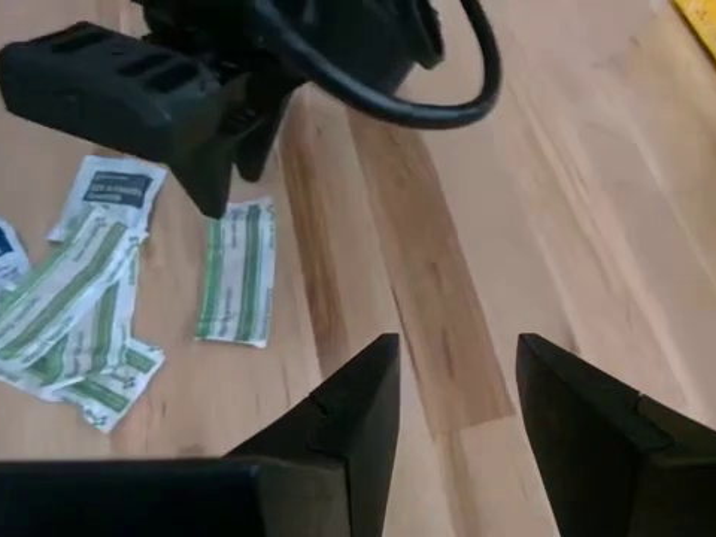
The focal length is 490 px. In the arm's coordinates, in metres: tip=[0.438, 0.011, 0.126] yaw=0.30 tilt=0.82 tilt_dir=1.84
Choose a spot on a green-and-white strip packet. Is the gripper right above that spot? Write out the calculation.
Green-and-white strip packet: at (239, 254)
Where the gripper would land: (428, 436)
Error right in the image ≈ -0.101 m
Error up in the image ≈ 0.092 m
Image right, in the arm's axes = (cos(yaw), sin(yaw)) = (cos(0.30), sin(0.30)) = (0.955, 0.296)
Image up, in the arm's axes = (-sin(yaw), cos(yaw)) = (-0.296, 0.955)
Move = error right * image right + error up * image up = -0.101 * (0.955, 0.296) + 0.092 * (-0.296, 0.955) = (-0.124, 0.058) m
Goal = tip + move = (0.438, 0.011) + (-0.124, 0.058) = (0.314, 0.069) m
Length of the move = sqrt((-0.124)^2 + 0.058^2) = 0.137 m
Lined up (within 0.02 m)? 0.137 >= 0.02, so no
